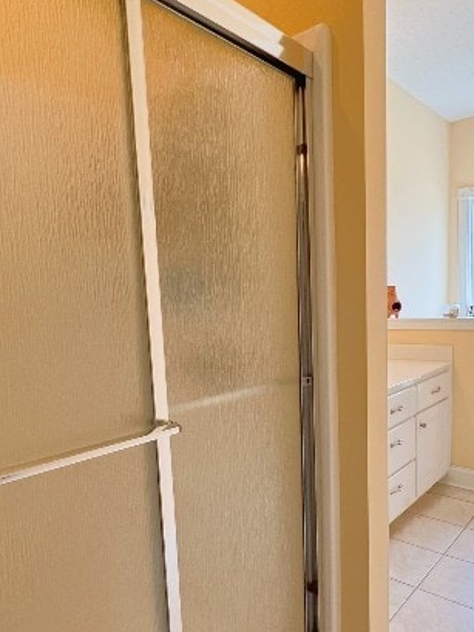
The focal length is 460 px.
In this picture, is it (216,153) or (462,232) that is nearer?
(216,153)

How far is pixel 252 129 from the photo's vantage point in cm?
114

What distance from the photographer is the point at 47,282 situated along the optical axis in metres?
0.73

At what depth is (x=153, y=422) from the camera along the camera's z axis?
85cm

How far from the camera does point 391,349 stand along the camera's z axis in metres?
2.96

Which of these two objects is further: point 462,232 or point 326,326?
point 462,232

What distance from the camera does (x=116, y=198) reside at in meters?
0.83

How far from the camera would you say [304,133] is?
124 centimetres

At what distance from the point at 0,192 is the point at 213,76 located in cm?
58

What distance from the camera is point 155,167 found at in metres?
0.91

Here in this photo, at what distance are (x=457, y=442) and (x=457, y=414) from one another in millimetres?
185

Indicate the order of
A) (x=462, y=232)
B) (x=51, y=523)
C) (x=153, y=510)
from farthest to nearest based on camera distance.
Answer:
(x=462, y=232) > (x=153, y=510) > (x=51, y=523)

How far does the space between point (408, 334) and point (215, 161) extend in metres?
2.26

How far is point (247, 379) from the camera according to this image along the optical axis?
3.61ft

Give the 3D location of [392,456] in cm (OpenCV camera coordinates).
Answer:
(74, 68, 211)

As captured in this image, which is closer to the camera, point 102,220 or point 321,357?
point 102,220

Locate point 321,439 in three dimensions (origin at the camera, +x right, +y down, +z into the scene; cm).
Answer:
(23, 35, 124)

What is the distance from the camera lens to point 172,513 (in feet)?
2.85

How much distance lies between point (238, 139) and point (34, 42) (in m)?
0.48

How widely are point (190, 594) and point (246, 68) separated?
3.90ft

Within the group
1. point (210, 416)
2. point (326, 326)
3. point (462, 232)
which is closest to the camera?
point (210, 416)

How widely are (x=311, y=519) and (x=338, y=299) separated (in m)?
0.62

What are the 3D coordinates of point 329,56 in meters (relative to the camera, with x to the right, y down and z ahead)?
(0.23, -0.64, 1.22)
